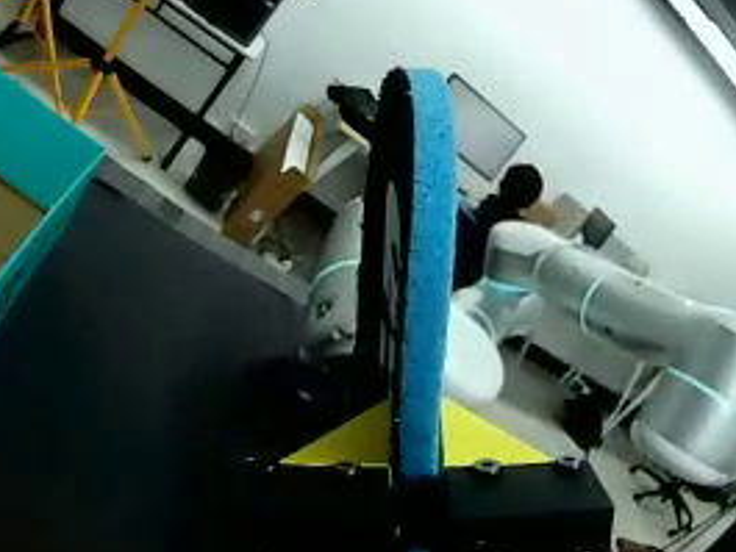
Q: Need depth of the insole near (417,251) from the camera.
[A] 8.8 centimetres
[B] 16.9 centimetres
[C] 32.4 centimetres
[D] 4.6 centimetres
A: A
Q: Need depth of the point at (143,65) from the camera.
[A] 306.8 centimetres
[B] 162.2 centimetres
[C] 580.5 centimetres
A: A
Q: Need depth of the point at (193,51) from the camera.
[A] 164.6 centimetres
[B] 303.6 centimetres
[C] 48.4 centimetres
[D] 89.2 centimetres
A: B
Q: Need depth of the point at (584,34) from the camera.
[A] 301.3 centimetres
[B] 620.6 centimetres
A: A
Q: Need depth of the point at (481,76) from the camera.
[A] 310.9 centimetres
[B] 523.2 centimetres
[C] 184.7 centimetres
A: A
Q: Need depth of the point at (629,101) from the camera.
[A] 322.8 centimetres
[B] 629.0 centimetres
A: A
